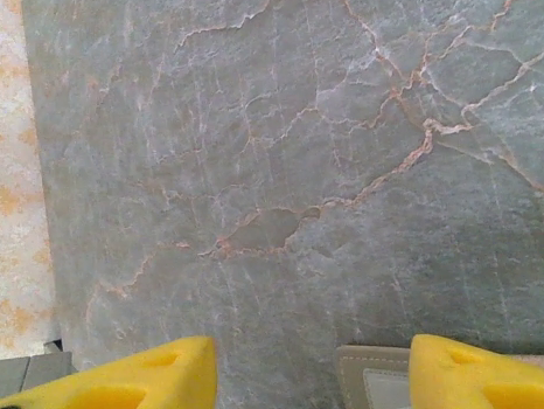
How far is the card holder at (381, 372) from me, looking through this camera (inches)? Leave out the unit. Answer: 6.0
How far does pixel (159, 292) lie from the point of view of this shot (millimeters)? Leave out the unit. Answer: 291
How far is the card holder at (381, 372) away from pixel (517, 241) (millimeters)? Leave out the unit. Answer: 68
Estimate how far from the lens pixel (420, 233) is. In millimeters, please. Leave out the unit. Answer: 133
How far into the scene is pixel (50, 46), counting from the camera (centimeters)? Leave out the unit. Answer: 39.3
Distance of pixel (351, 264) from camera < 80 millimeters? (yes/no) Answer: no
